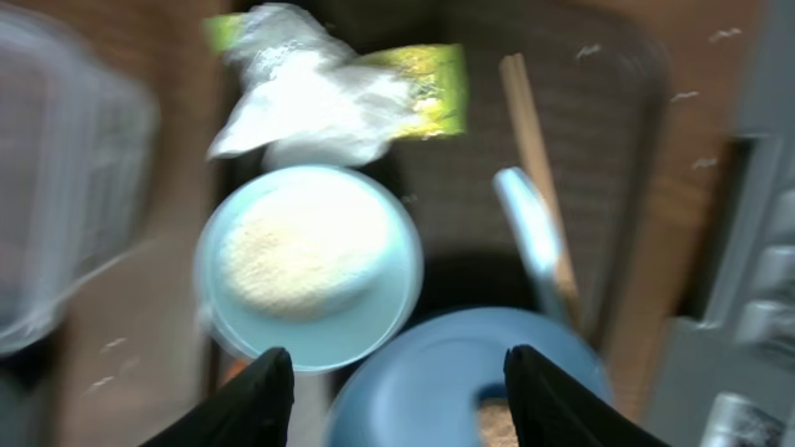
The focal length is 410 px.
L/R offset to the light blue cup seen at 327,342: Left 4.5 cm
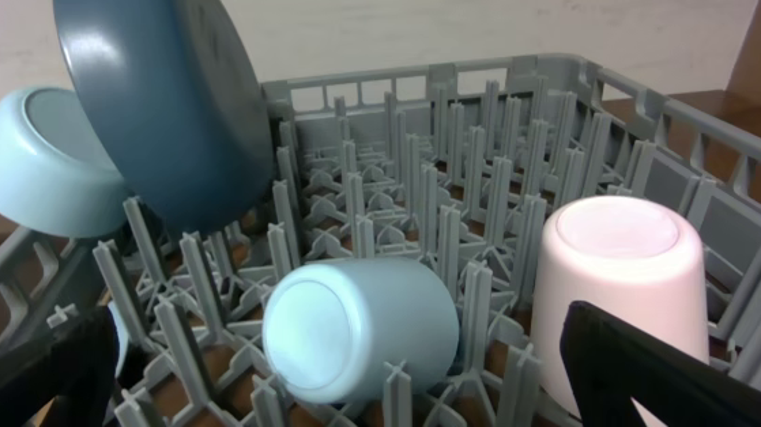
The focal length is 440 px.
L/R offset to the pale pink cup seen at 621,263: Right 11.0 cm
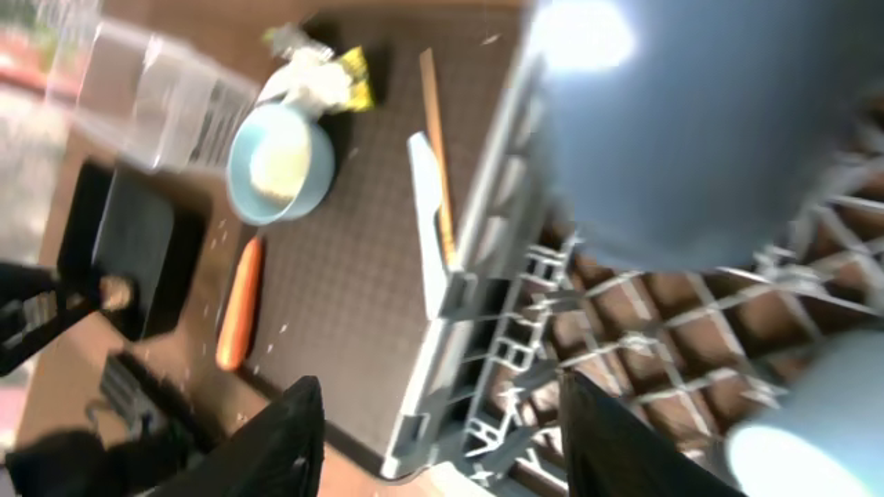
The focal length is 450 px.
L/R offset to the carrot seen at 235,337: Left 22.0 cm
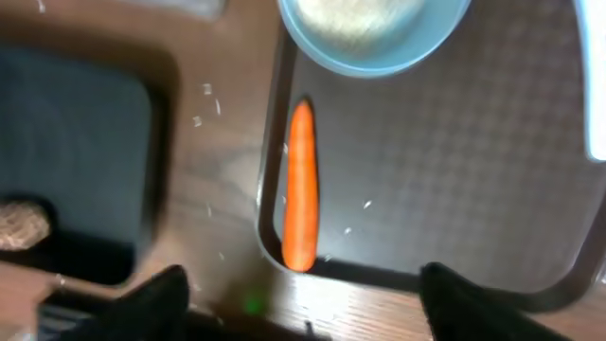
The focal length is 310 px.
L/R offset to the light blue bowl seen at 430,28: Right 8.5 cm
